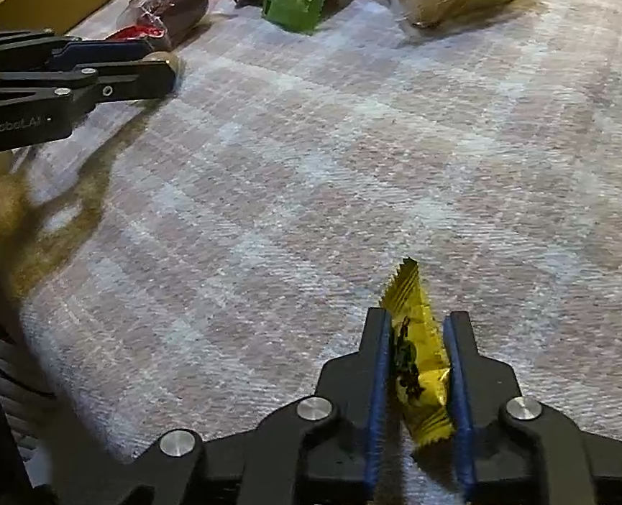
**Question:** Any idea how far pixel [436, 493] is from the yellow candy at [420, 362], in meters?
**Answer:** About 0.04m.

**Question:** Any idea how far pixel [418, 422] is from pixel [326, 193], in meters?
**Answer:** About 0.09m.

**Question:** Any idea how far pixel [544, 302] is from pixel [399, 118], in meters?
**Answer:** About 0.09m.

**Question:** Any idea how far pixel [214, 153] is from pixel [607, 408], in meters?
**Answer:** About 0.17m.

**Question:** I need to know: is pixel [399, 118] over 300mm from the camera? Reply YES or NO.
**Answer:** NO.

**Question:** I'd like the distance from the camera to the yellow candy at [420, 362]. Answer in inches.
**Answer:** About 4in.

